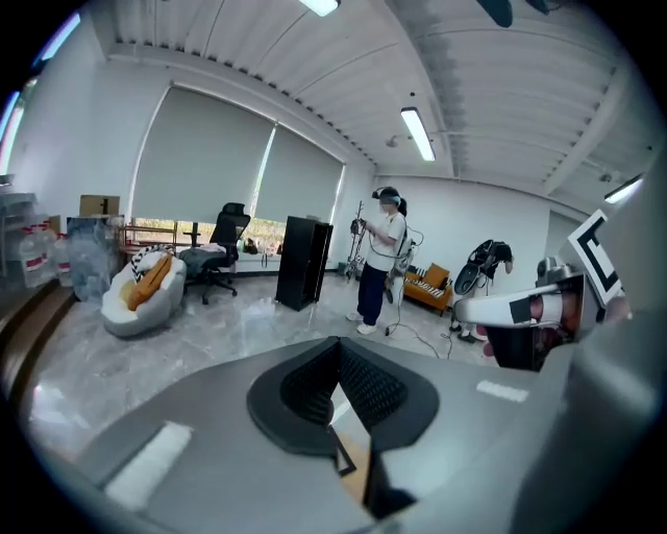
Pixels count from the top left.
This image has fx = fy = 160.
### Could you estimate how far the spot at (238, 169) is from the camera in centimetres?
201

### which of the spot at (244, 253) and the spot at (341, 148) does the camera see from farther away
spot at (341, 148)

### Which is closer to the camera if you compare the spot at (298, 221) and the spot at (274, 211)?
spot at (298, 221)

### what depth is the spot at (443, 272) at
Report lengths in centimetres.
305

